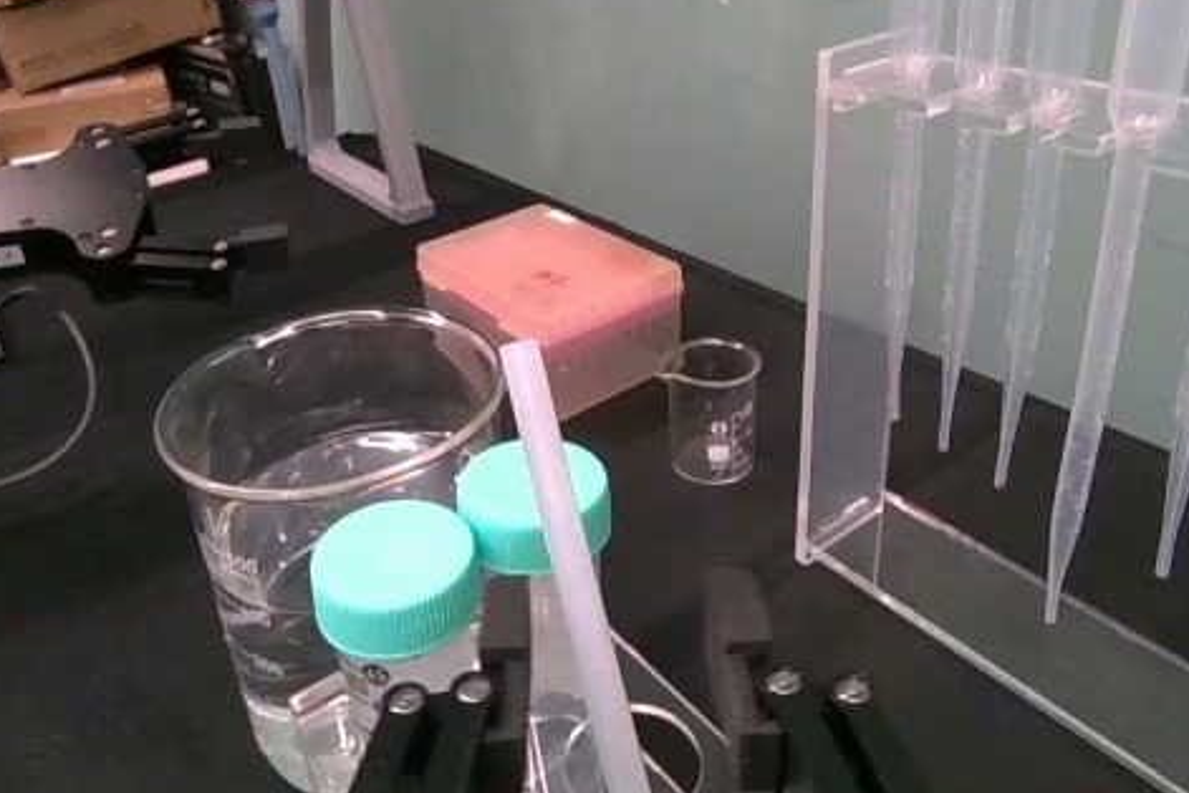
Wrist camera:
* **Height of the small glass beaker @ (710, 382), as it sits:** 4.8 centimetres
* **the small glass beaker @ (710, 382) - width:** 3.3 centimetres
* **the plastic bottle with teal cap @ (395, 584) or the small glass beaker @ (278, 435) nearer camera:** The plastic bottle with teal cap
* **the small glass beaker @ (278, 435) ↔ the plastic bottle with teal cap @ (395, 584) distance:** 11.2 centimetres
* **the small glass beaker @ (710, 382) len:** 5.7 centimetres
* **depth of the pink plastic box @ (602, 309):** 44.5 centimetres
